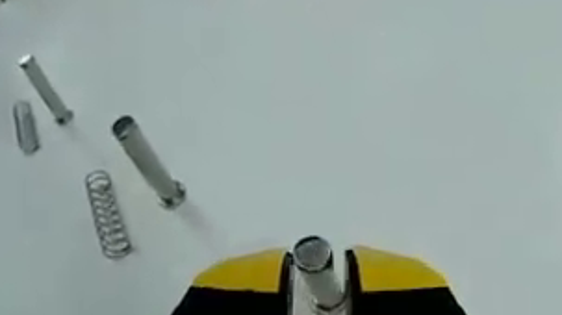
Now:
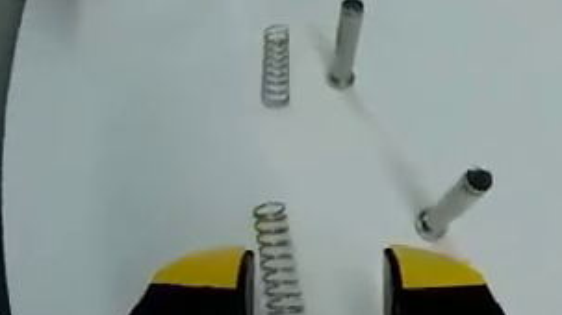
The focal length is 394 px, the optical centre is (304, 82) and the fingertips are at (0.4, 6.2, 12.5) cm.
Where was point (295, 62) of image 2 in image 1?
[126, 199]
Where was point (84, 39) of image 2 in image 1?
out of view
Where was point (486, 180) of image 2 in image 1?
[320, 252]
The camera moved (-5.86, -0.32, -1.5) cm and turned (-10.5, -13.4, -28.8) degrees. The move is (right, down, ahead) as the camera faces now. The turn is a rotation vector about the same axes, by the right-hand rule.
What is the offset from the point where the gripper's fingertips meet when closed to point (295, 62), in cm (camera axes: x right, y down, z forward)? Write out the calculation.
Same point in image 1: (126, 199)
Lens distortion: too large to triangulate
Estimated depth ≈ 23.8 cm
Right of the camera = (x − centre x) × depth ÷ focal length = (295 − 304) × 23.8 ÷ 394 = -0.5 cm
Down from the camera = (y − centre y) × depth ÷ focal length = (62 − 82) × 23.8 ÷ 394 = -1.2 cm
From the fingertips = (right, down, depth) − fingertips = (-0.5, -1.2, 23.8) − (0.4, 6.2, 12.5) = (-0.9, -7.4, 11.3) cm
Is that point where the fingertips would close? no
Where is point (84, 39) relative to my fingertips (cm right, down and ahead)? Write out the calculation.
Same point in image 1: out of view, so can't triangulate
Estimated depth ≈ 24.4 cm
Right of the camera ≈ -15.4 cm
Down from the camera ≈ -3.0 cm
From the fingertips = (right, down, depth) − fingertips = (-15.4, -3.0, 24.4) − (0.4, 6.2, 12.5) = (-15.8, -9.2, 11.9) cm
Is that point where the fingertips would close? no
